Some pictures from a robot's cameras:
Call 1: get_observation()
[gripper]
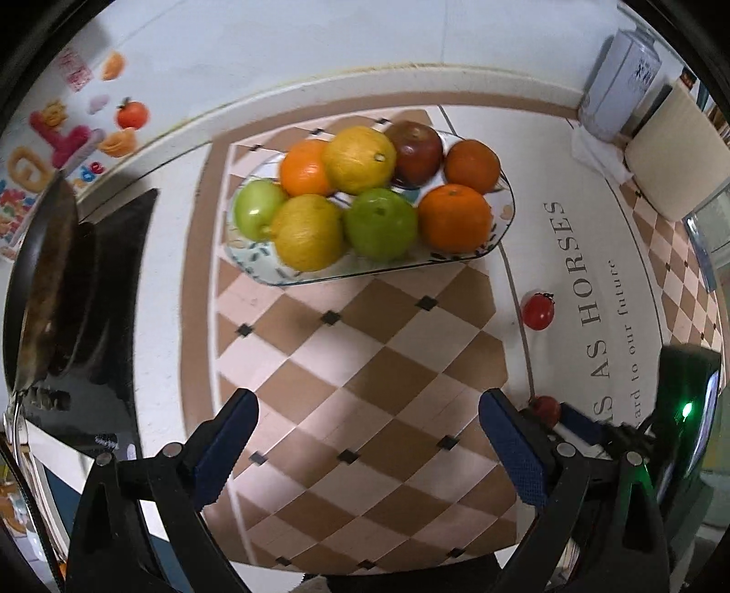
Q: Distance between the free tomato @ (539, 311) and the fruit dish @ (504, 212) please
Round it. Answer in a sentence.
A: A string stretched from the free tomato @ (539, 311) to the fruit dish @ (504, 212) would measure 4 in.
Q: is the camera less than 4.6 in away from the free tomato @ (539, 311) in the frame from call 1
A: No.
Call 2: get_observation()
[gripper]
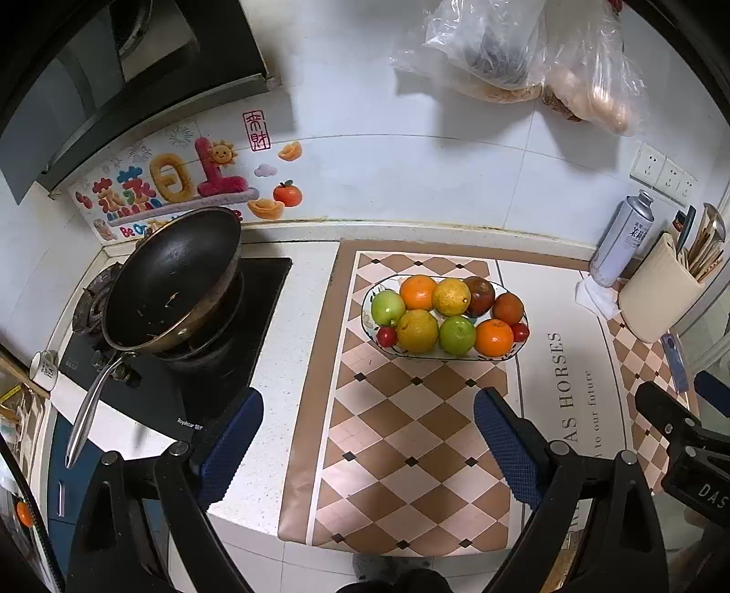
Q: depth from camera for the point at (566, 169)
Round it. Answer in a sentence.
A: The picture puts the point at (566, 169) at a depth of 15 in.
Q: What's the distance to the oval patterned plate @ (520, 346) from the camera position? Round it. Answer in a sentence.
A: The camera is separated from the oval patterned plate @ (520, 346) by 15 in.
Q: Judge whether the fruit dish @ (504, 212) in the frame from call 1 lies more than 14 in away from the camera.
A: No.
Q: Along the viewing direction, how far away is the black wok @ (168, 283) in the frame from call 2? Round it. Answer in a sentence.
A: Measured from the camera, the black wok @ (168, 283) in the frame from call 2 is 18 in away.
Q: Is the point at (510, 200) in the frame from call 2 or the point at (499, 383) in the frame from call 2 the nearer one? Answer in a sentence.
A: Weighing the point at (510, 200) in the frame from call 2 against the point at (499, 383) in the frame from call 2 for camera distance, the nearer is the point at (499, 383) in the frame from call 2.
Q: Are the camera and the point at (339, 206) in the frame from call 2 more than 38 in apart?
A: No.
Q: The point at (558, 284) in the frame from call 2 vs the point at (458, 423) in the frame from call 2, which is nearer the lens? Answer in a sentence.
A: Checking the point at (558, 284) in the frame from call 2 against the point at (458, 423) in the frame from call 2, the one with less depth is the point at (458, 423) in the frame from call 2.
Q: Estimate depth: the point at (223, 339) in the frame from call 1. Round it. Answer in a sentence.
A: Along the camera's viewing axis, the point at (223, 339) in the frame from call 1 is 10 in out.
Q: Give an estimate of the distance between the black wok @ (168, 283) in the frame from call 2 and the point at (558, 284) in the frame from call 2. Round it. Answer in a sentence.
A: The Euclidean distance from the black wok @ (168, 283) in the frame from call 2 to the point at (558, 284) in the frame from call 2 measures 32 in.
